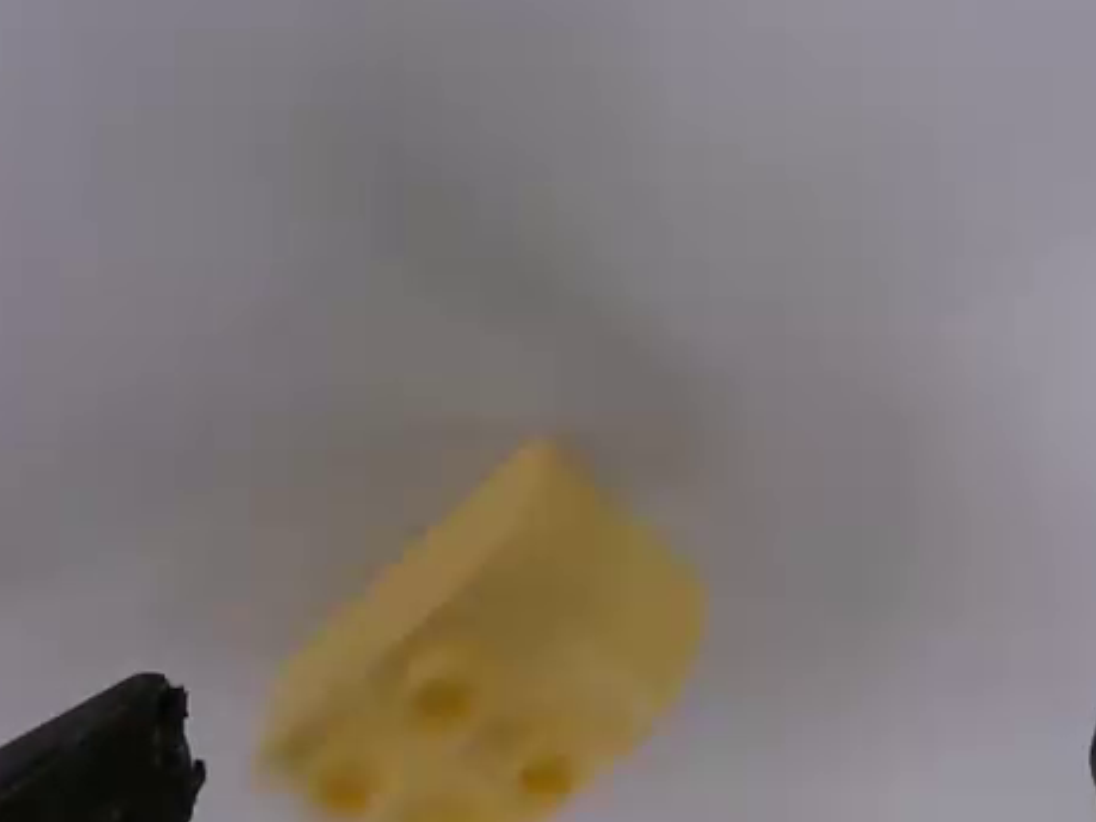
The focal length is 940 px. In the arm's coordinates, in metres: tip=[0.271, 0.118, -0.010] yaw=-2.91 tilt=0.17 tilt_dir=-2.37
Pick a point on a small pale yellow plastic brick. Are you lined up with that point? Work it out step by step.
Small pale yellow plastic brick: at (524, 646)
Spot straight below the gripper: (625, 644)
Gap right in the picture ≈ -0.011 m
Gap up in the picture ≈ 0.004 m
Picture right, in the arm's axes = (cos(yaw), sin(yaw)) = (cos(-2.91), sin(-2.91)) = (-0.973, -0.230)
Picture up, in the arm's axes = (-sin(yaw), cos(yaw)) = (0.230, -0.973)
Move = gap right × picture right + gap up × picture up = -0.011 × (-0.973, -0.230) + 0.004 × (0.230, -0.973) = (0.012, -0.001) m
New position = tip + move = (0.271, 0.118) + (0.012, -0.001) = (0.283, 0.117) m
Distance to move = √(0.012² + (-0.001)²) = 0.012 m
Lined up (within 0.02 m)? 0.012 < 0.02, so yes
